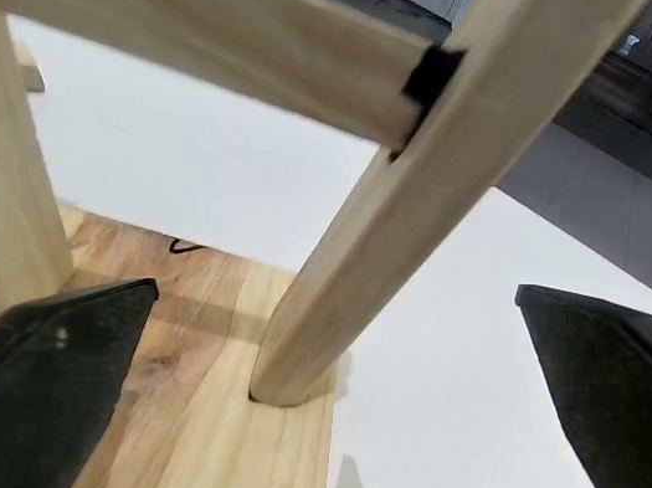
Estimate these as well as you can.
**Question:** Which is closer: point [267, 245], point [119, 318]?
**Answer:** point [119, 318]

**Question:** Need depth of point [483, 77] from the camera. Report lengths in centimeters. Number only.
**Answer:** 7.2

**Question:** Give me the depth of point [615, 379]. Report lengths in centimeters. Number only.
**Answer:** 6.1

